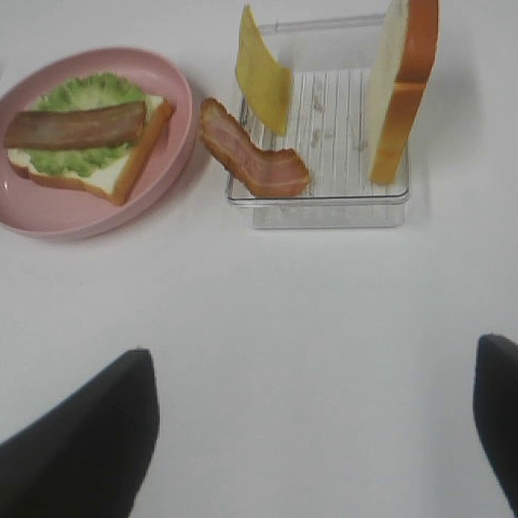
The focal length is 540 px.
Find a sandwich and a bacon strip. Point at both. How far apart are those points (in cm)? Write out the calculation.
Sandwich: pixel (86, 137), depth: about 46.5 cm
Bacon strip: pixel (116, 124), depth: about 46.4 cm
Gap across the image: about 2.7 cm
Depth gap = 46.5 - 46.4 = 0.1 cm
Straight-line distance = sqrt(gap across the image^2 + depth gap^2) = sqrt(2.7^2 + 0.1^2) = 2.7 cm
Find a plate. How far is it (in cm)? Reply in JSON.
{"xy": [37, 210], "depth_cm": 46.6}
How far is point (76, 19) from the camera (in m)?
0.598
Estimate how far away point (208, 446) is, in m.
0.354
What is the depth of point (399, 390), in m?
0.351
